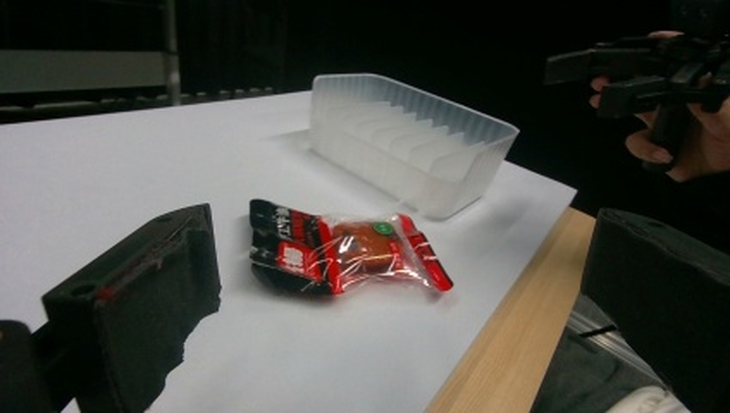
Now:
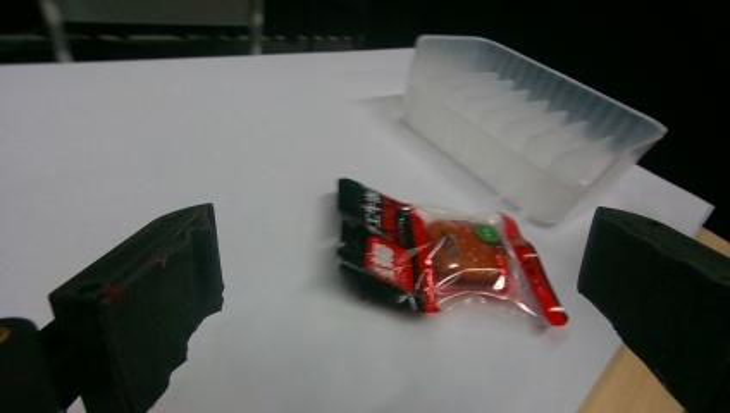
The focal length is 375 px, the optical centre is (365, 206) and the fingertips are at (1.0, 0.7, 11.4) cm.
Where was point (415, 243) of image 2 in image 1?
[321, 244]
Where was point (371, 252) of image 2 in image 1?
[282, 255]
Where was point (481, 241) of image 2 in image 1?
[378, 235]
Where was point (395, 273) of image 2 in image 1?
[304, 269]
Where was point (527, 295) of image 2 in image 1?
[421, 272]
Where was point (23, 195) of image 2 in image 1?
out of view
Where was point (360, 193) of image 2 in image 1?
[271, 210]
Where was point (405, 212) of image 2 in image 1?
[313, 221]
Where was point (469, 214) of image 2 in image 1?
[370, 217]
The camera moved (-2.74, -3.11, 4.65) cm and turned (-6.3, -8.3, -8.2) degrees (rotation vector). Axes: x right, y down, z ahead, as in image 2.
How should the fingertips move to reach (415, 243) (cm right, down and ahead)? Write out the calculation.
Same point in image 1: (321, 244)
Lens distortion: small
Without the rotation = (321, 244) rotated by (6.3, 8.3, 8.2) degrees = (373, 200)
Parallax in y = 200 - 243 = -43 px
Pixels from centre = 200 - 206 = -6 px
Depth = (focal length * move down - pixels from centre * move ahead) / parallax = (375 * (-3.11) - (-6) * 4.65) / (-43) = (-1166.25 - (-27.9)) / (-43) = -1138.35 / (-43) = 26.5 cm
Right of the camera = (x - centre x) * depth / focal length = (415 - 365) * 26.5 / 375 = 3.5 cm
Down from the camera = (y - centre y) * depth / focal length = (243 - 206) * 26.5 / 375 = 2.6 cm
Offset = (right, down, depth) - fingertips = (3.5, 2.6, 26.5) - (1.0, 0.7, 11.4) = (2.5, 1.9, 15.1) cm
Would closing now pinch that exact spot? no
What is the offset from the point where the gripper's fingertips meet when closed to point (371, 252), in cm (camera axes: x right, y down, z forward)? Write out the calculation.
Same point in image 1: (282, 255)
Lens distortion: small
Without the rotation = (282, 255) rotated by (6.3, 8.3, 8.2) degrees = (335, 205)
Parallax in y = 205 - 252 = -47 px
Pixels from centre = 205 - 206 = -1 px
Depth = (focal length * move down - pixels from centre * move ahead) / parallax = (375 * (-3.11) - (-1) * 4.65) / (-47) = (-1166.25 - (-4.65)) / (-47) = -1161.6 / (-47) = 24.7 cm
Right of the camera = (x - centre x) * depth / focal length = (371 - 365) * 24.7 / 375 = 0.4 cm
Down from the camera = (y - centre y) * depth / focal length = (252 - 206) * 24.7 / 375 = 3.0 cm
Offset = (right, down, depth) - fingertips = (0.4, 3.0, 24.7) - (1.0, 0.7, 11.4) = (-0.6, 2.3, 13.3) cm
Would closing now pinch that exact spot? no
